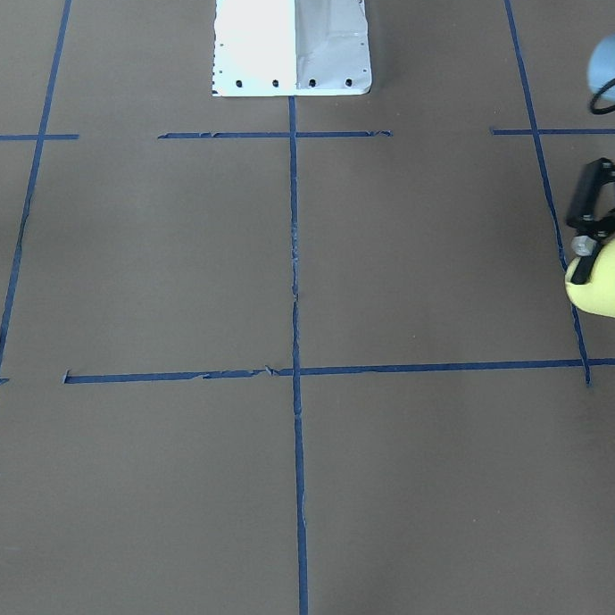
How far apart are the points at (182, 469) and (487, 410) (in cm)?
40.4
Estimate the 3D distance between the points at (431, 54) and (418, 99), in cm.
10.5
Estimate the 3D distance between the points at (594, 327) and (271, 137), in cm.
57.2
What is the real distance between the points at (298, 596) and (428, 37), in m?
0.919
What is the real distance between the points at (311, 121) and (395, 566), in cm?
67.7
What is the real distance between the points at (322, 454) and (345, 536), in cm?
10.2
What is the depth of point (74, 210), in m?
0.921
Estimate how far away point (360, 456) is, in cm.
79.0
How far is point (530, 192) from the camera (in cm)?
97.1
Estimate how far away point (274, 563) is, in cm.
73.4
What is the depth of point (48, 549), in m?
0.731
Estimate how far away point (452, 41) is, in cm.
109.8
